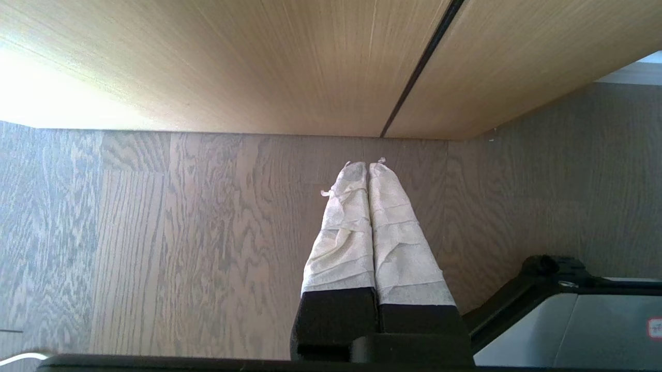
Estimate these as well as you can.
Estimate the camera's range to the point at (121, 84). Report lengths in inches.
14 in.
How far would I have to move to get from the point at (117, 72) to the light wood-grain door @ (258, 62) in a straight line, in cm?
14 cm.
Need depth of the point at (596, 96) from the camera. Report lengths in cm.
61 cm.
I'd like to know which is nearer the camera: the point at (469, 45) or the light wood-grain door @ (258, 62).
The point at (469, 45).
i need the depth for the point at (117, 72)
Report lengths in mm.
308 mm.
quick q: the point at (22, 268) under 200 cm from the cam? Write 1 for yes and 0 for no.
1
